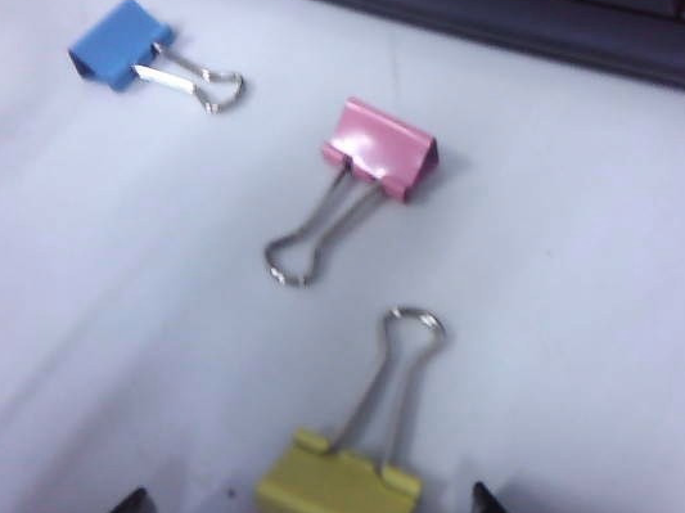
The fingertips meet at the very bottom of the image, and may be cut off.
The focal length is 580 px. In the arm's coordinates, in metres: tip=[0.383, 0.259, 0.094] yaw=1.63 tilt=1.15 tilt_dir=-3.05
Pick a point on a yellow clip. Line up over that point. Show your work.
Yellow clip: pixel (323, 493)
Where the gripper would land: (322, 501)
Offset right in the image ≈ 0.000 m
Offset up in the image ≈ 0.002 m
Image right, in the arm's axes = (cos(yaw), sin(yaw)) = (cos(1.63), sin(1.63)) = (-0.059, 0.998)
Image up, in the arm's axes = (-sin(yaw), cos(yaw)) = (-0.998, -0.059)
Move = offset right × image right + offset up × image up = 0.000 × (-0.059, 0.998) + 0.002 × (-0.998, -0.059) = (-0.002, 0.000) m
Target = tip + move = (0.383, 0.259) + (-0.002, 0.000) = (0.381, 0.259) m
Length of the move = √((-0.002)² + 0.000²) = 0.002 m
Lined up before the move (within 0.02 m)? 0.002 < 0.02, so yes
